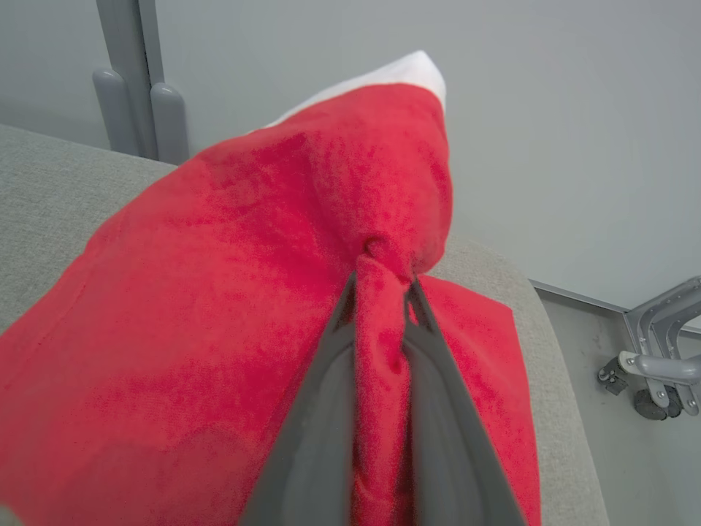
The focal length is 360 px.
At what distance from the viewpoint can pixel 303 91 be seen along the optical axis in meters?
0.457

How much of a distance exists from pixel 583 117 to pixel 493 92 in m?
0.132

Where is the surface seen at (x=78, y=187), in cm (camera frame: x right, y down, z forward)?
(-16.1, -4.5, 22.4)

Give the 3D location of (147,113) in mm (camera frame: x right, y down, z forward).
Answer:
(-269, -199, 493)

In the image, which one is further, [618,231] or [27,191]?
[618,231]

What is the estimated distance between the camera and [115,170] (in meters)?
0.242

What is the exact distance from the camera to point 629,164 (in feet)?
1.598

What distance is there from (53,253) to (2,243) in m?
0.023

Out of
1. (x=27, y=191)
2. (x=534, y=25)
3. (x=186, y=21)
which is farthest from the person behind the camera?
(x=186, y=21)

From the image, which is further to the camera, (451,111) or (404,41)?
(451,111)

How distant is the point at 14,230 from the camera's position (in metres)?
0.194

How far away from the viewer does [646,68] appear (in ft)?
1.247

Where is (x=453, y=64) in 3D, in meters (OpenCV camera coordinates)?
(0.123, -0.236, 0.409)

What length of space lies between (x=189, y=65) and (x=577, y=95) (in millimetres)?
483

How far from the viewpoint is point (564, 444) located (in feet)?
0.696

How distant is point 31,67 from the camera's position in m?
0.451

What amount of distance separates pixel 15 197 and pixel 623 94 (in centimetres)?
59.4

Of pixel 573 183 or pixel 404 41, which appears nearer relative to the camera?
pixel 404 41

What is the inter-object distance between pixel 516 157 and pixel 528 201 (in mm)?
101

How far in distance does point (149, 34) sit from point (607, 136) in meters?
0.594

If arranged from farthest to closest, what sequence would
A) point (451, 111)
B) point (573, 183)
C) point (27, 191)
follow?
point (573, 183), point (451, 111), point (27, 191)

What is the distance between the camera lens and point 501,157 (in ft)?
1.664

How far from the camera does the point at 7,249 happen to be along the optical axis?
0.187m
